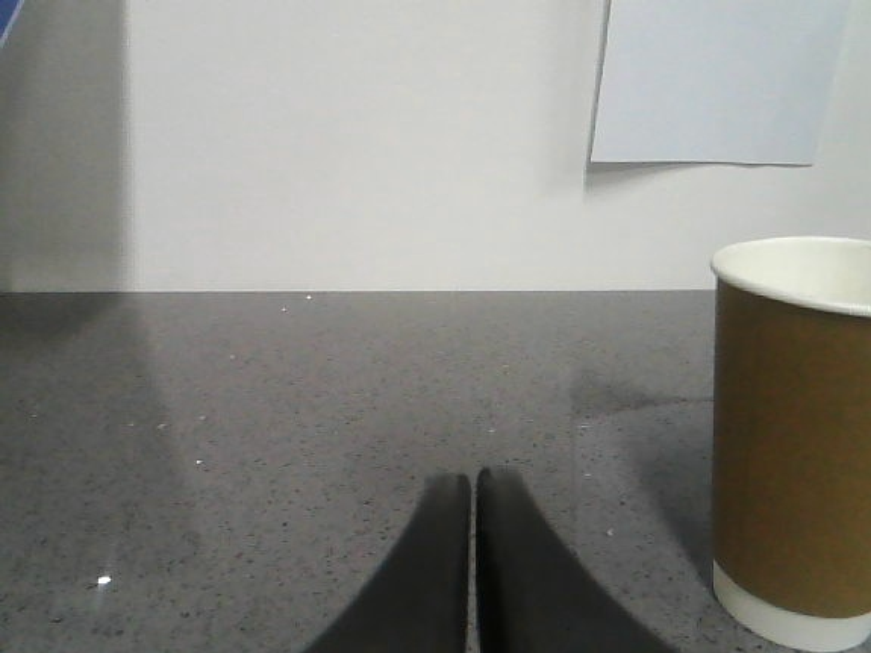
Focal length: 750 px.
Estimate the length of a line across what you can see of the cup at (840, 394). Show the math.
Actual size ≈ 14.8 cm
Endpoints: (840, 238), (840, 650)
Size in pixels = 650 − 238 = 412 px
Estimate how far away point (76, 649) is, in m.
0.257
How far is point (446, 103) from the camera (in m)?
0.619
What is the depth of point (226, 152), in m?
0.619
